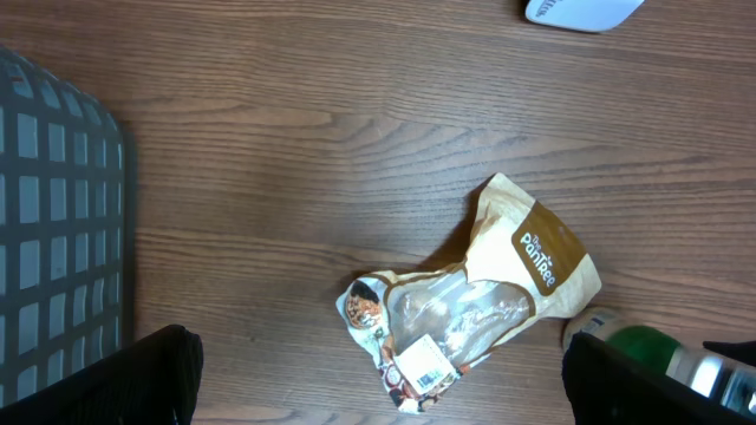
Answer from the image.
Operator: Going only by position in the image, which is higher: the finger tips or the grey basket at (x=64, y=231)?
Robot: The grey basket at (x=64, y=231).
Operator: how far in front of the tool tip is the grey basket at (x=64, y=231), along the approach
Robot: 0.14 m.
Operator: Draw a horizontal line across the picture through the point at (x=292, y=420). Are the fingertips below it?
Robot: No.
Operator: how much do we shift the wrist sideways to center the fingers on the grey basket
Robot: Left: 0.20 m.
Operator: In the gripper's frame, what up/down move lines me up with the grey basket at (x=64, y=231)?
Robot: Down: 0.04 m.
